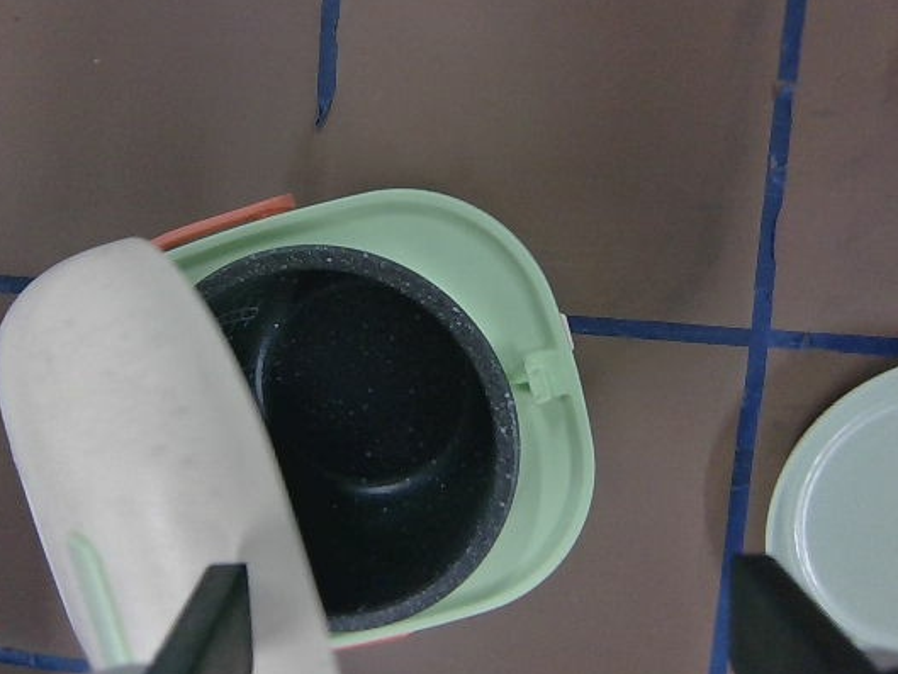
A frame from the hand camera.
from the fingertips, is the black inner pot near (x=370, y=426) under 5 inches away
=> nope
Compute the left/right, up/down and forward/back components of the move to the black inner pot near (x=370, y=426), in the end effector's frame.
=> left: 1.6 inches, down: 1.2 inches, forward: 8.9 inches
